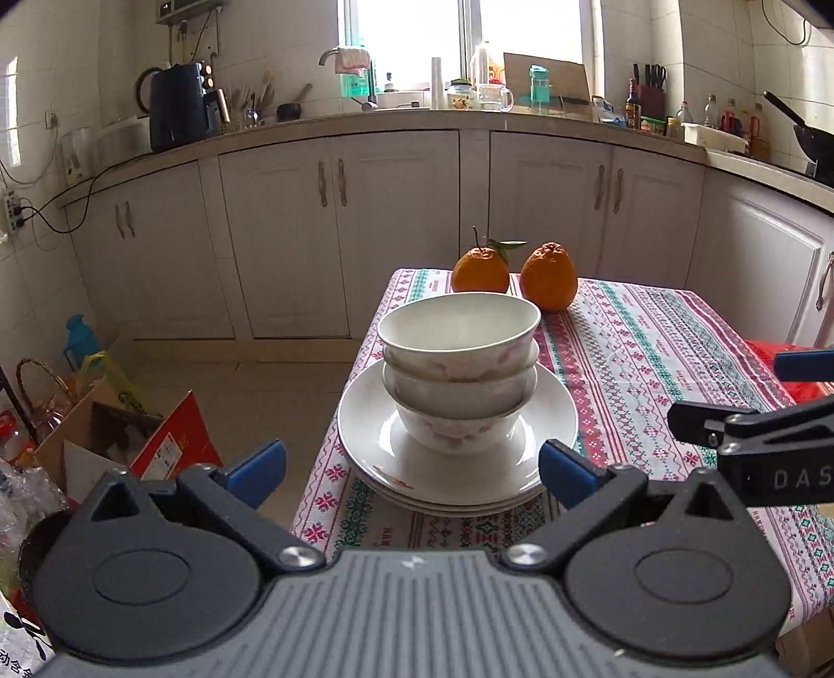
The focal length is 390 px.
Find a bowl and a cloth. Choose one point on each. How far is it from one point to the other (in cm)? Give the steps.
Bowl: pixel (470, 399), depth ≈ 22.6 cm
Cloth: pixel (352, 60), depth ≈ 108.4 cm
Gap across the image ≈ 108.6 cm
Depth gap = 108.4 - 22.6 = 85.8 cm
Straight-line distance = √(gap across the image² + depth gap²) = √(108.6² + 85.8²) = 138.4 cm
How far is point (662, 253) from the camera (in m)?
1.09
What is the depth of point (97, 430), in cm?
70.2
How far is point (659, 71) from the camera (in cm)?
103.2
